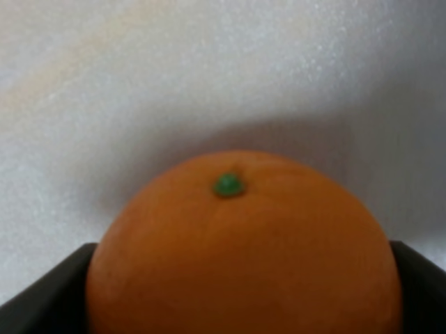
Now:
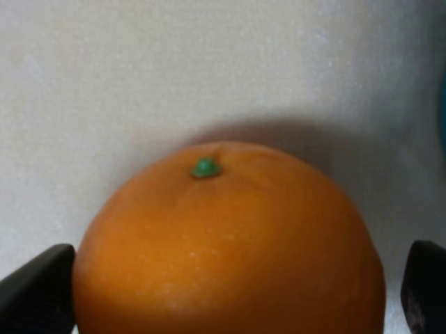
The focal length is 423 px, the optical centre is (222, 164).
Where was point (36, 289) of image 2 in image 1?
on the gripper
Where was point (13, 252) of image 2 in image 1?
out of view
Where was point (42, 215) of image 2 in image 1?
out of view
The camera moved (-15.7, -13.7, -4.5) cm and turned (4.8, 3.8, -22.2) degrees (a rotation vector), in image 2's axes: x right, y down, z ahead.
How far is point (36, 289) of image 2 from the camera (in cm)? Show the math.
Same point in image 1: it moves with the camera, so can't triangulate
Depth ≈ 8.9 cm
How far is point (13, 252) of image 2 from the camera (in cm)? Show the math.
Same point in image 1: out of view, so can't triangulate
Depth ≈ 14.1 cm
